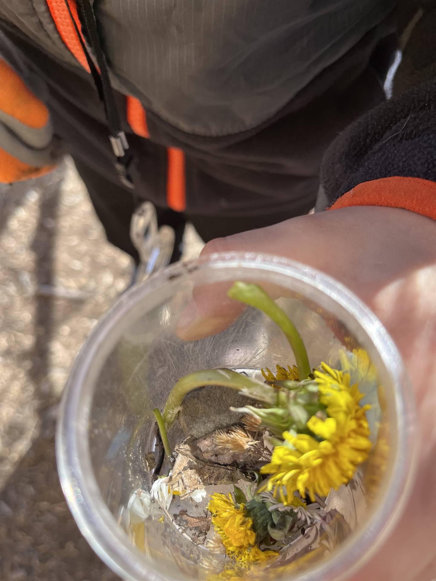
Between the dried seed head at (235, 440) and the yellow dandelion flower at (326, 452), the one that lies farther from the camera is the dried seed head.
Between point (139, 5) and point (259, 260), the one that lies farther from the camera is point (139, 5).
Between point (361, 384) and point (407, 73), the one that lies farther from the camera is point (407, 73).
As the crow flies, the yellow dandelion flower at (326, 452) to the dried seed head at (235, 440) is 1.3 in.
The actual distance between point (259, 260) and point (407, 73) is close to 4.7 in.
